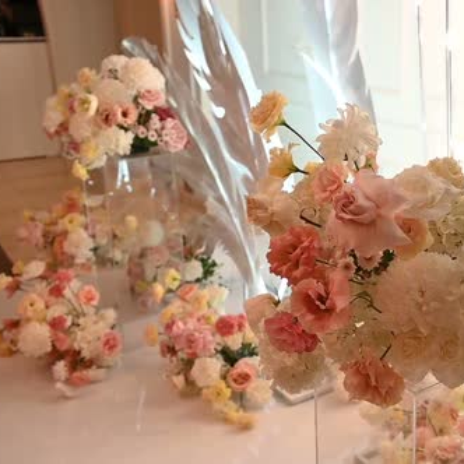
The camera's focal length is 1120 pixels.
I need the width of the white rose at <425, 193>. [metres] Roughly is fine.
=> 0.08 metres, roughly.
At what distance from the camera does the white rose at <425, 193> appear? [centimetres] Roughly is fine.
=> Somewhere near 145 centimetres.
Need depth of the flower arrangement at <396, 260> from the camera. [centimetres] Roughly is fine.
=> 148 centimetres, roughly.
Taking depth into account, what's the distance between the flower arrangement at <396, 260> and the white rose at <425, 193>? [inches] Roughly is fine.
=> ~4 inches
